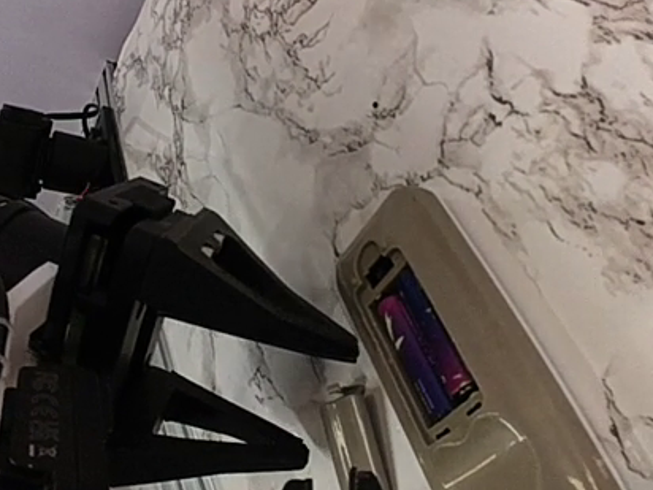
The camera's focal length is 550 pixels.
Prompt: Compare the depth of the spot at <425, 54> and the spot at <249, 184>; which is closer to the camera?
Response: spot at <425, 54>

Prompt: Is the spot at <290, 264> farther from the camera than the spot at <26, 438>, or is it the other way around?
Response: spot at <290, 264>

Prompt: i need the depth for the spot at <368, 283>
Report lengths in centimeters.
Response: 17.6

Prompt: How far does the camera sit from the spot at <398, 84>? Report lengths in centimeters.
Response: 20.7

